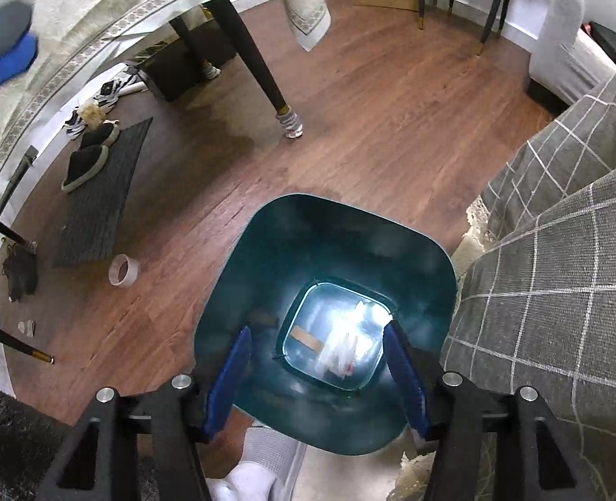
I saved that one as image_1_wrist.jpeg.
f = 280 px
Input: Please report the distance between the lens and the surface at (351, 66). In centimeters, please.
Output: 78.9 cm
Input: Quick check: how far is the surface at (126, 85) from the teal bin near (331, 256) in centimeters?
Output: 138.3 cm
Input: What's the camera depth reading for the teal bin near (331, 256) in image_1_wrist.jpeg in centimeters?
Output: 43.4 cm
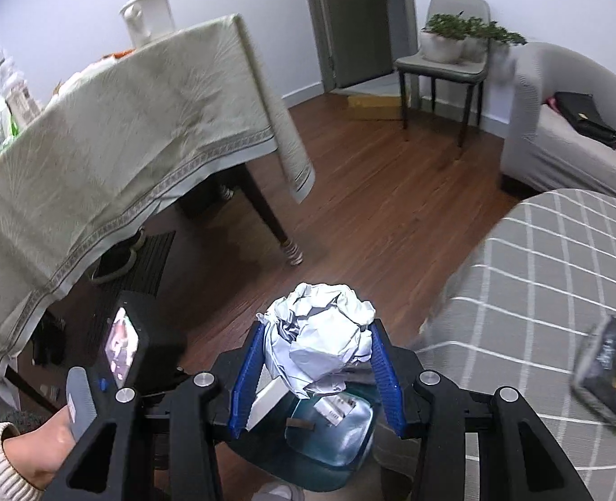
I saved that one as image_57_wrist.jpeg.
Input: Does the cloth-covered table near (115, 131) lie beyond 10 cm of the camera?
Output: yes
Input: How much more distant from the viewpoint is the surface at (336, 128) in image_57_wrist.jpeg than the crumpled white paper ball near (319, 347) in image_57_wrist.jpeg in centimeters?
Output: 142.1 cm
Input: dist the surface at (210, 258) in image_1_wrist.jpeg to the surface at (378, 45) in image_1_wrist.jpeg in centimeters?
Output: 98.4 cm
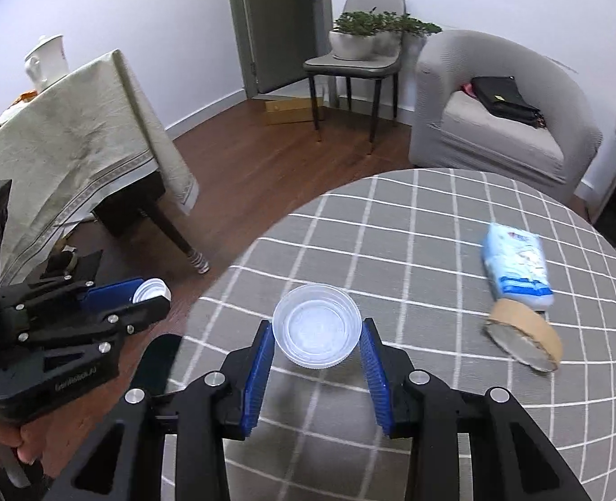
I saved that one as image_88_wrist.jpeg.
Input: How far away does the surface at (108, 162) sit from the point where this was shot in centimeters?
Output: 43.2 cm
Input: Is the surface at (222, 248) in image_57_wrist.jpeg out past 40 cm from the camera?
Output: yes
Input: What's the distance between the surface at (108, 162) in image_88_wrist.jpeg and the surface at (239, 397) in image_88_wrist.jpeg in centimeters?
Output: 57.1 cm
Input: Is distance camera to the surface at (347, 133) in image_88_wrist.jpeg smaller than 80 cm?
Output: no
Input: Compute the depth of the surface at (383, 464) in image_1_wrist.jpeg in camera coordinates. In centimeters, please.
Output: 39.3 cm
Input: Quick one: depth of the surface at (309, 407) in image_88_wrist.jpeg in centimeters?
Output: 13.8 cm
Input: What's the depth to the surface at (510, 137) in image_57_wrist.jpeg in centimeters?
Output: 75.1 cm
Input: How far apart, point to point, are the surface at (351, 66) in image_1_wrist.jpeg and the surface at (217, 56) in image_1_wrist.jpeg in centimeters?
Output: 52.3 cm
